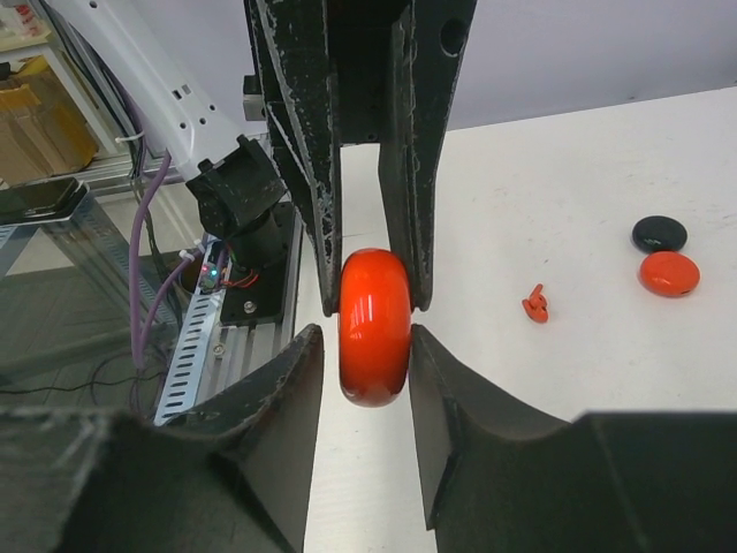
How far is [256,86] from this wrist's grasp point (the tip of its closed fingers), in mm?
104

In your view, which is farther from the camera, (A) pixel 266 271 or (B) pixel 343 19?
(A) pixel 266 271

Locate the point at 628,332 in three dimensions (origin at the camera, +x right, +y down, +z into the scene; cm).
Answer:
(23.5, 4.8, 40.4)

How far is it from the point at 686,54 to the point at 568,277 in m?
0.494

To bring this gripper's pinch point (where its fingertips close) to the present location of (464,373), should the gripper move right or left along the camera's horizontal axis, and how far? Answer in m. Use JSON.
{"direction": "right", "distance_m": 0.022}

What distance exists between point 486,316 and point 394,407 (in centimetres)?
12.9

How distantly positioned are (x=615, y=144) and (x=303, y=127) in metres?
0.596

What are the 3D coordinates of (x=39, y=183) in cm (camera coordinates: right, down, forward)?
(-54.2, -15.7, 72.7)

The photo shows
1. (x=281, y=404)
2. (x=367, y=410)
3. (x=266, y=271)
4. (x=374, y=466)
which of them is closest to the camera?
(x=281, y=404)

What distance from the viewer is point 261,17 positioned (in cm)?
11.8

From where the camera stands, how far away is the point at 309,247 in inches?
21.70

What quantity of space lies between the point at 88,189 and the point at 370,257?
758 mm

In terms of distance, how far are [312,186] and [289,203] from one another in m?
0.486

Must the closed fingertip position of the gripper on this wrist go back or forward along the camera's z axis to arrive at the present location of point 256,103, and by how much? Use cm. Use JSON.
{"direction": "forward", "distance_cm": 2.3}

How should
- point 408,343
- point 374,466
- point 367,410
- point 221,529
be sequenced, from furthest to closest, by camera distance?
point 367,410, point 374,466, point 408,343, point 221,529

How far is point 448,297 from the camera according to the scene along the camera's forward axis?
46.2cm

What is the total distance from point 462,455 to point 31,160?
0.922 m

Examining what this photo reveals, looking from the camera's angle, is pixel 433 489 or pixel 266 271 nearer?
pixel 433 489

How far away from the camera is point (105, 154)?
80.1 cm

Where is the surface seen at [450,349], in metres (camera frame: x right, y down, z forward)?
(0.076, 0.066, 0.421)

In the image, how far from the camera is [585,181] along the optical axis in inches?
21.63

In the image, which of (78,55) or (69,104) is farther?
(69,104)

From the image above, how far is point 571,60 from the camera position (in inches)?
26.79

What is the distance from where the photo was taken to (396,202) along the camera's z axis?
0.144 metres

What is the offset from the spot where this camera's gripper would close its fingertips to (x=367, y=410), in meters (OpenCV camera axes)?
(-0.001, 0.097, 0.243)

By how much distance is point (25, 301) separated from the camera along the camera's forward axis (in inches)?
32.13

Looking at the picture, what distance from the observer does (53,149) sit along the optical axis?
738 millimetres
